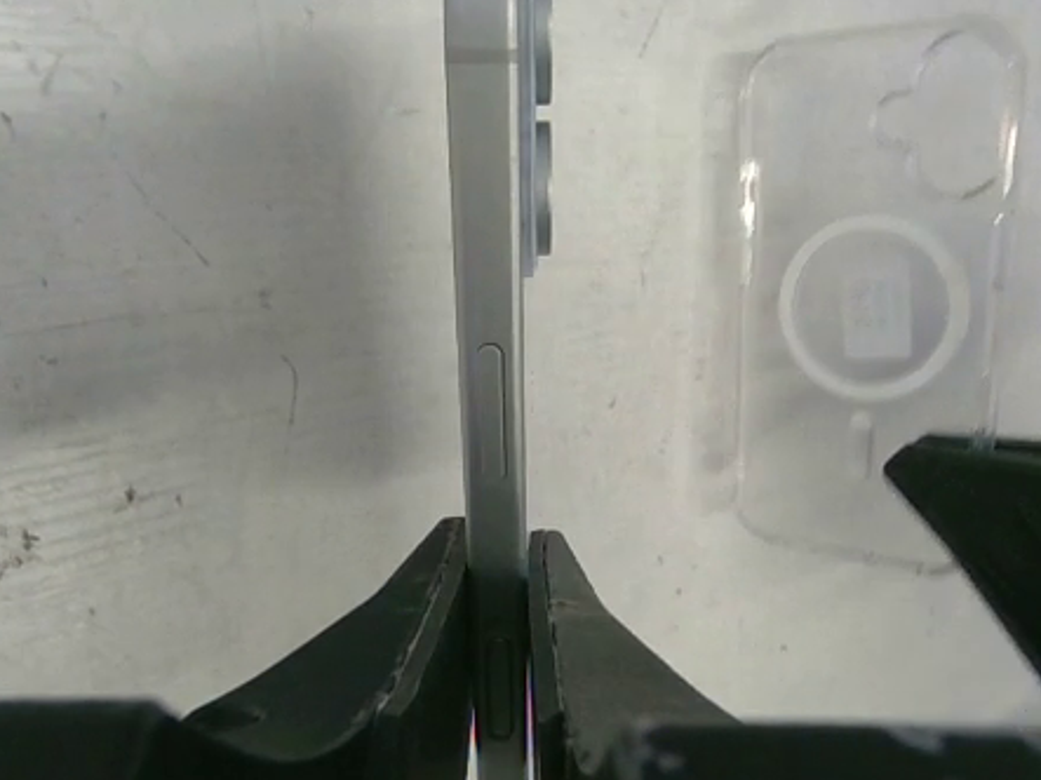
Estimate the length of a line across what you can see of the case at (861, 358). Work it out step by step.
Real size ≈ 19.9 cm
Endpoints: (848, 552), (885, 30)
Apparent size = √((885 − 848)² + (552 − 30)²) = 523 px
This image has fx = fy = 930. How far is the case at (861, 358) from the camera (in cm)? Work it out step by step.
Depth = focal length × real size ÷ apparent size = 930 × 19.9 ÷ 523 = 35.4 cm
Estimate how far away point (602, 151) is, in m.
0.267
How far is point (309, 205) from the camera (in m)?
0.225
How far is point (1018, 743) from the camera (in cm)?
3.4
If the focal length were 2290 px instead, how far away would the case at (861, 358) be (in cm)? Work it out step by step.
Depth = focal length × real size ÷ apparent size = 2290 × 19.9 ÷ 523 = 87.1 cm
